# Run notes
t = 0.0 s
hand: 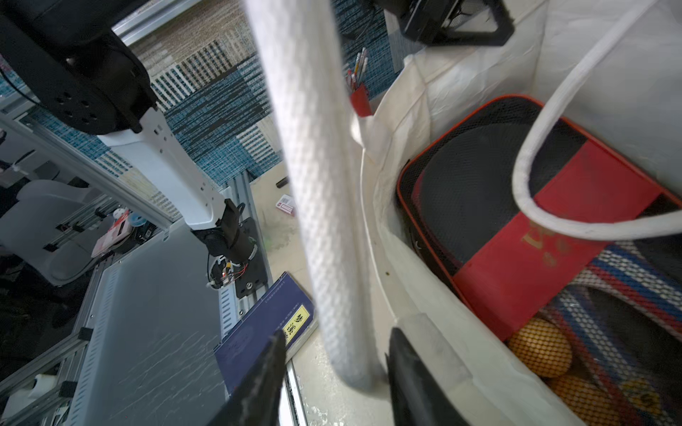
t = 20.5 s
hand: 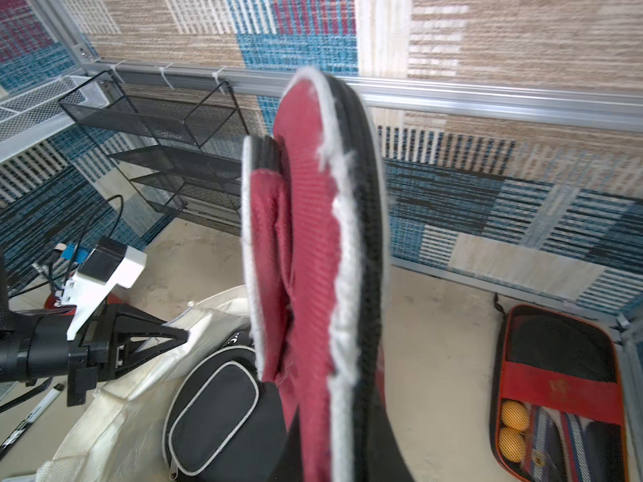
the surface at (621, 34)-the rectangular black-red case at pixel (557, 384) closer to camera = the surface at (621, 34)
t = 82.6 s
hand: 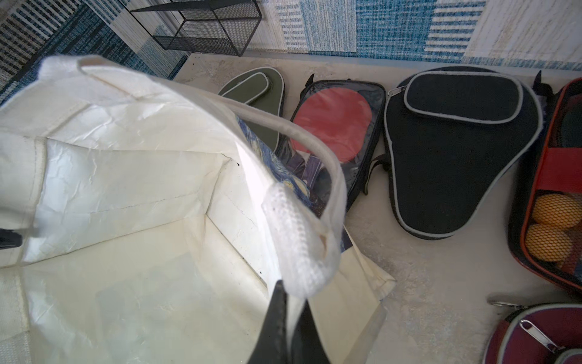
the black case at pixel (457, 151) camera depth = 302mm
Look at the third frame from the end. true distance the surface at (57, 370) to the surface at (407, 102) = 968mm
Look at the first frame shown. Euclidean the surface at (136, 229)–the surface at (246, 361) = 640mm
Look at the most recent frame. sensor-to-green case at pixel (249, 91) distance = 526mm
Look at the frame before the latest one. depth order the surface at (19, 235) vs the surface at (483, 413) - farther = the surface at (19, 235)
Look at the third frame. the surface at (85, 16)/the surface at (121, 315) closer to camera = the surface at (121, 315)
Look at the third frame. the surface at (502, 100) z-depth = 297mm
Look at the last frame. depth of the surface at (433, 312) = 269mm
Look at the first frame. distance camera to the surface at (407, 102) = 241mm
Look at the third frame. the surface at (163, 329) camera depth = 252mm
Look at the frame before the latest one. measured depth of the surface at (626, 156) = 342mm
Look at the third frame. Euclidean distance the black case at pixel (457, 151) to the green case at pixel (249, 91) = 451mm
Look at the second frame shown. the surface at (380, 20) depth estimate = 355mm
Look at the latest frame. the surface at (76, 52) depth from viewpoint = 556mm
